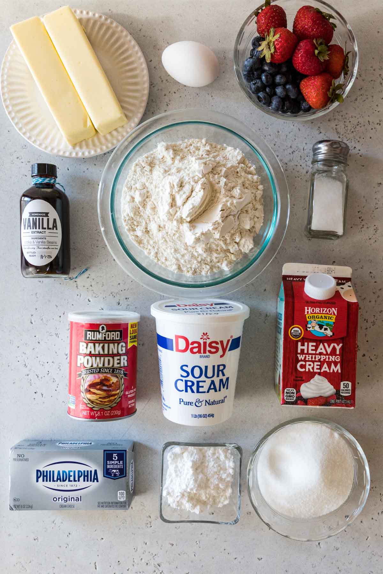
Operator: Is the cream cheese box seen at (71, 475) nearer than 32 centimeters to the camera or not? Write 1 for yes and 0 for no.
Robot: 0
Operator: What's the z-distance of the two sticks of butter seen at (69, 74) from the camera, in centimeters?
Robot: About 48.4 centimeters from the camera.
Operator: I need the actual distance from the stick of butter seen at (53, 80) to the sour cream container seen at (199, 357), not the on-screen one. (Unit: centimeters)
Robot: ~29.9 centimeters
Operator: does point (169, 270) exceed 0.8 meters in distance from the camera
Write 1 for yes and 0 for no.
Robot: 0
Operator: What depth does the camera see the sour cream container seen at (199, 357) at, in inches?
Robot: Close to 17.5 inches.
